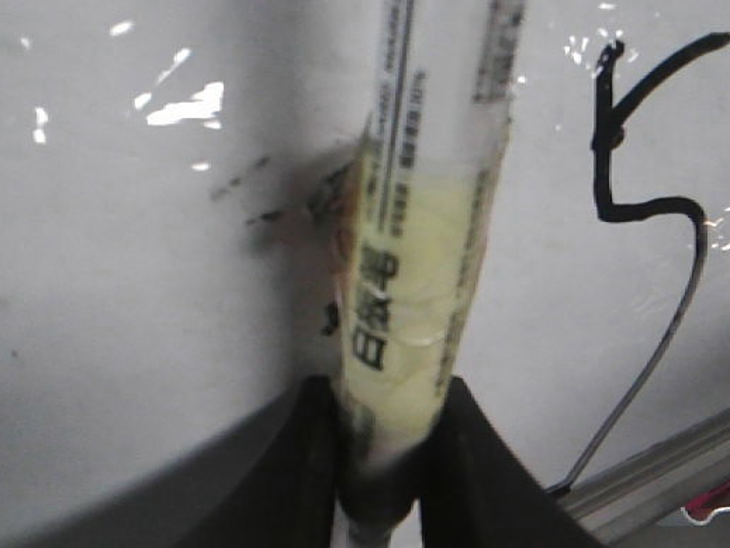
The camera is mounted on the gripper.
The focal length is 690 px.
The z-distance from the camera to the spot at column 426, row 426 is 10 cm.
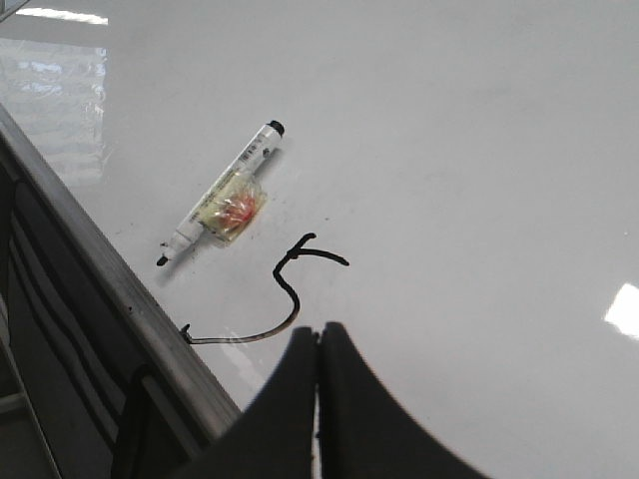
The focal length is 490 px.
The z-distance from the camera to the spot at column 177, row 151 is 42 cm.
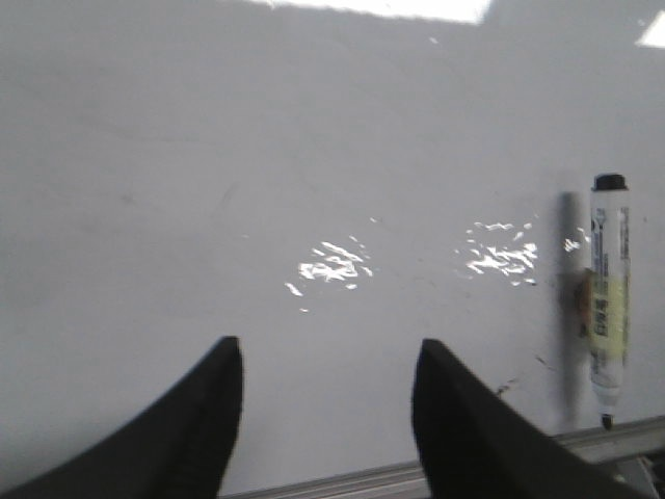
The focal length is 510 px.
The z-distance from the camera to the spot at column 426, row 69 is 25 cm.
